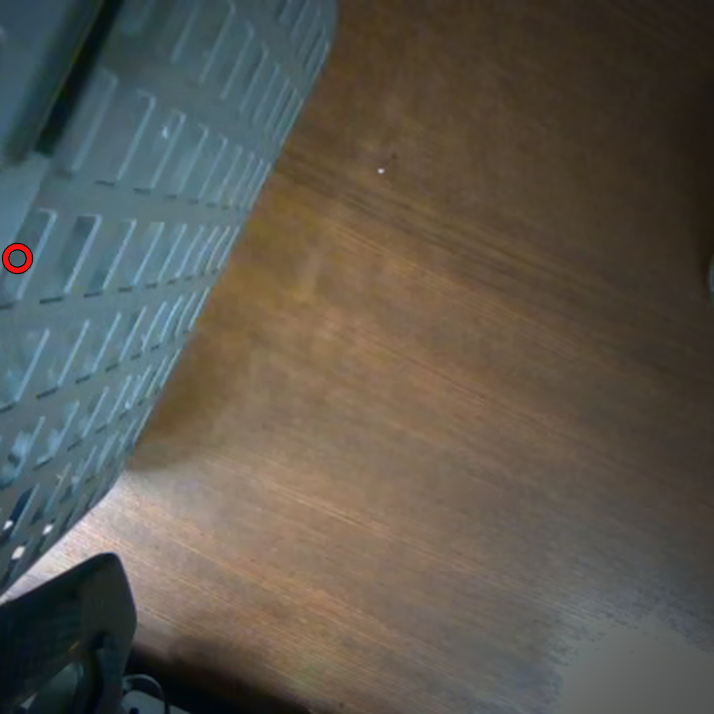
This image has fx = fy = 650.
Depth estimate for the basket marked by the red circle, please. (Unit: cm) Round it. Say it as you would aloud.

fifteen centimetres

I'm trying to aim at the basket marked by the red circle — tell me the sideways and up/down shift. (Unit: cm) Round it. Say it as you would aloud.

ten centimetres to the left / three centimetres up

